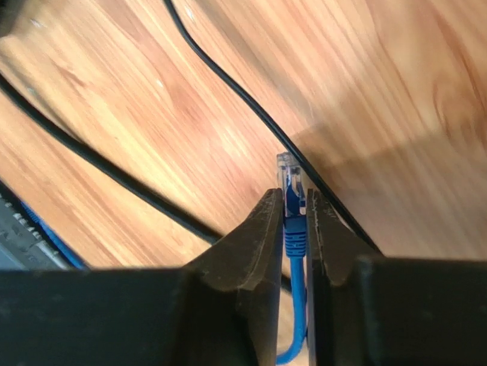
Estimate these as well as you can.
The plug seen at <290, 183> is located 0.010 metres from the end effector's fingertips.
